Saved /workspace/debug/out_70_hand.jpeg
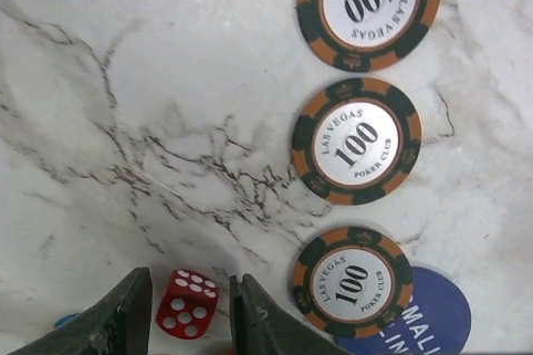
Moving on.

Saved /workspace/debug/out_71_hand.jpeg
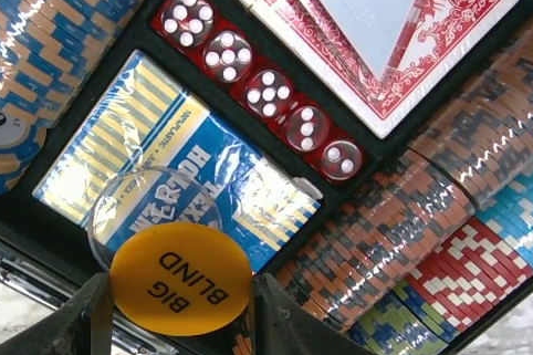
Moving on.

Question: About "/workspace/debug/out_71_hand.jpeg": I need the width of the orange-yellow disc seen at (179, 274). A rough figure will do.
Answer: Approx. 2 inches

